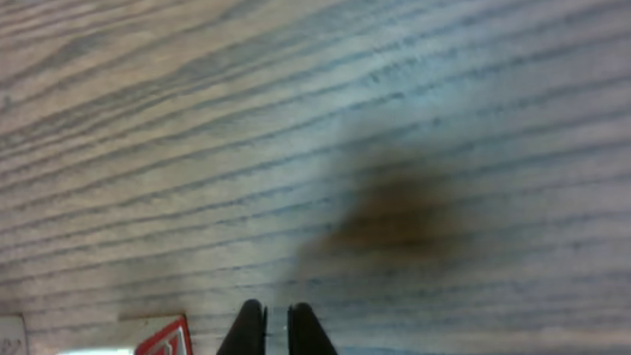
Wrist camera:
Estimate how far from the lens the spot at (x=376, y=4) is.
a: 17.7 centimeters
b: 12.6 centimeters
b
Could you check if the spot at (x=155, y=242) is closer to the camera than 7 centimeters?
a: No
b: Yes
a
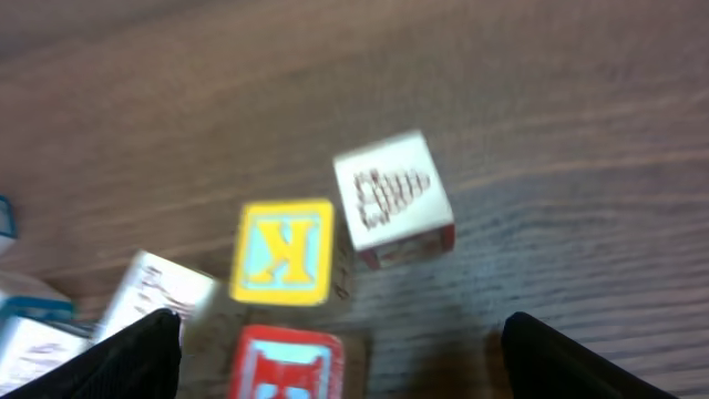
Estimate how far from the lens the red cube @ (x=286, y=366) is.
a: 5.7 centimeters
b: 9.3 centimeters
b
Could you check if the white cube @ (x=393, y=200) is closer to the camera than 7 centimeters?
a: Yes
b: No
b
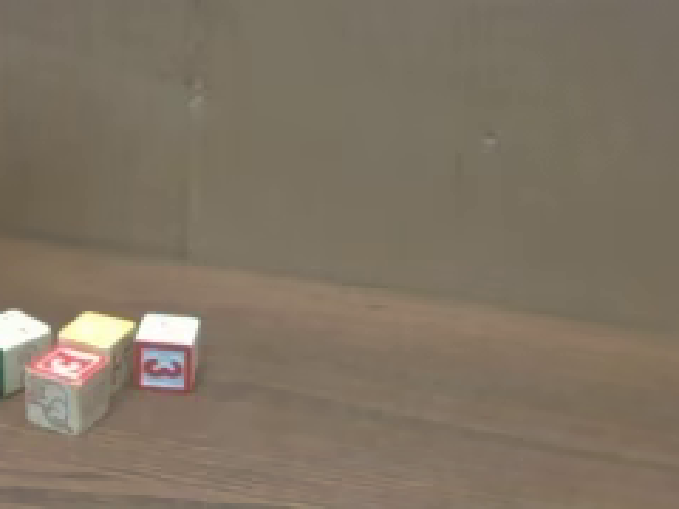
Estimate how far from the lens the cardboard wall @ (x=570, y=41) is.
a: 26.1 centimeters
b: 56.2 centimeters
b
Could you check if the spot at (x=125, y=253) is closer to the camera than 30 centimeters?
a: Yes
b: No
b
